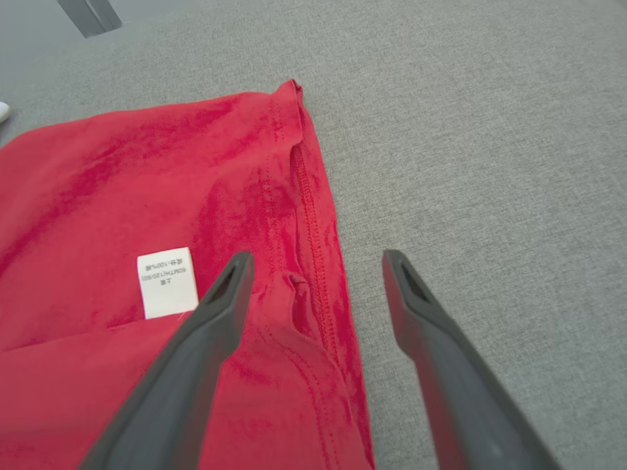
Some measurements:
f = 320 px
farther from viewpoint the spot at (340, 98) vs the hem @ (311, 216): spot at (340, 98)
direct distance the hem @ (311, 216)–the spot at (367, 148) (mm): 60
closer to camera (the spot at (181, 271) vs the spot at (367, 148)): spot at (181, 271)
